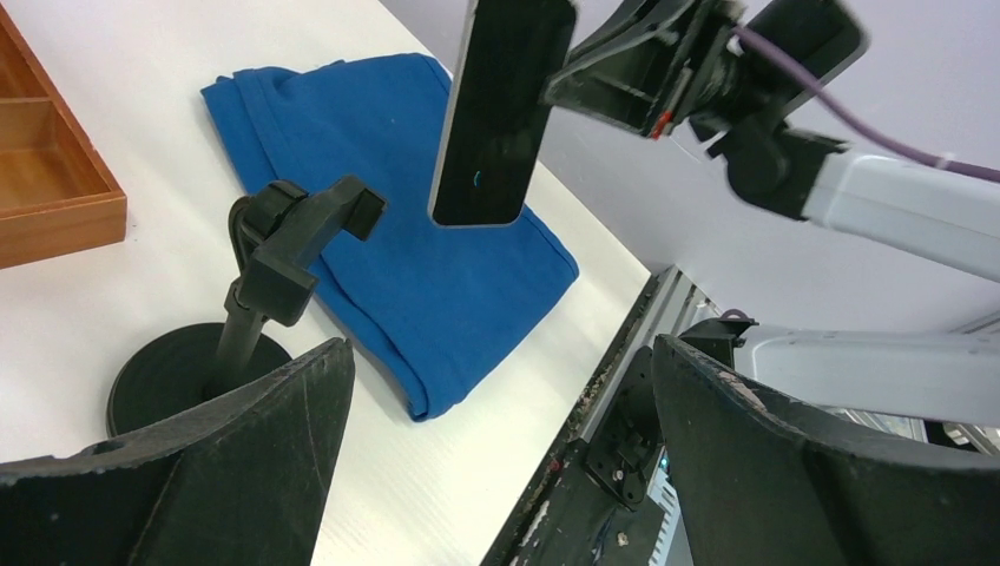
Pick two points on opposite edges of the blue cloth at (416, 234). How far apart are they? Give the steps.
Physical size ~ 32.9 cm
Opposite edges: (305, 73), (503, 359)
Size in pixels = sqrt((503 - 305)**2 + (359 - 73)**2) = 348 px
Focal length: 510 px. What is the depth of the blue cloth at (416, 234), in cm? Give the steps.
Depth = focal length * physical size / size in pixels = 510 * 32.9 / 348 = 48.2 cm
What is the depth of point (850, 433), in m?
0.078
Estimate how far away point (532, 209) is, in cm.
65.4
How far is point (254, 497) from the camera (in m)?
0.089
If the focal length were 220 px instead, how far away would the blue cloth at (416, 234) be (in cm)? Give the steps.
Depth = focal length * physical size / size in pixels = 220 * 32.9 / 348 = 20.8 cm
